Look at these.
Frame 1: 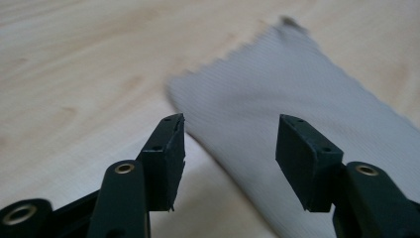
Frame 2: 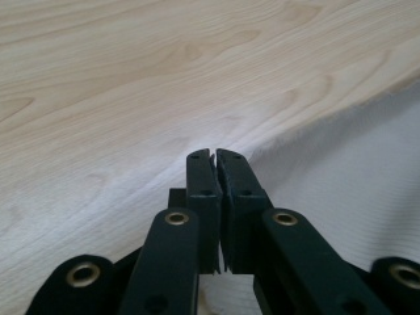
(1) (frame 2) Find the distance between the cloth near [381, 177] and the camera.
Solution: Around 7.0 inches
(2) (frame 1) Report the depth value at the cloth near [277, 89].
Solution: Around 6.2 inches
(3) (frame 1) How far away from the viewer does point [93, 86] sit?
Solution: Around 6.1 inches
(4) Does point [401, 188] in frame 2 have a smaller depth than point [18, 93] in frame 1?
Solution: No
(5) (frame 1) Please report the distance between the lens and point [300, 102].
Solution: Around 6.0 inches
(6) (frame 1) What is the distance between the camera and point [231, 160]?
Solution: Around 5.2 inches
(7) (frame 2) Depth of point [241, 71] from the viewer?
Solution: Around 7.7 inches
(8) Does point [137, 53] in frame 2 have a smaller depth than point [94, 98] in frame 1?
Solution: No
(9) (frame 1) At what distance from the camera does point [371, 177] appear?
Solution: Around 2.4 inches
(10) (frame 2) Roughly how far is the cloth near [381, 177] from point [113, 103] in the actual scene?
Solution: Around 6.5 inches
